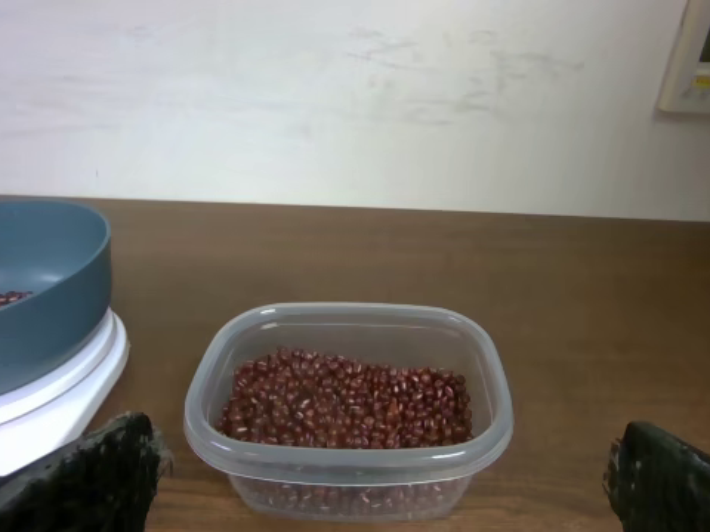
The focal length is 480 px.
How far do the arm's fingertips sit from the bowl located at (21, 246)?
38.0 centimetres
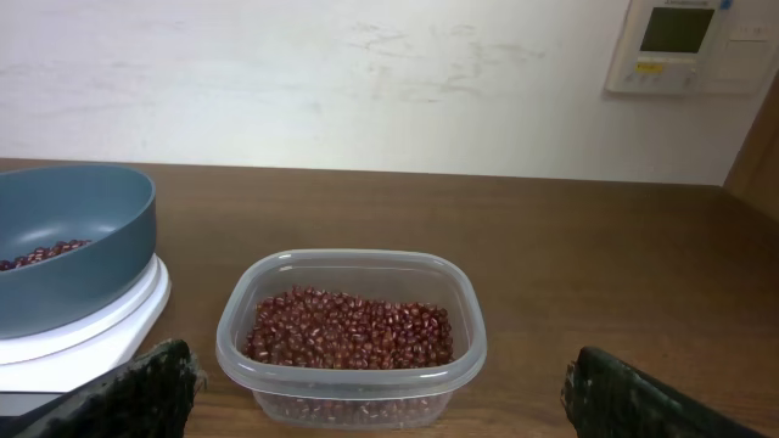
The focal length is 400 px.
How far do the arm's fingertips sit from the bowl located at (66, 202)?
38.7 centimetres
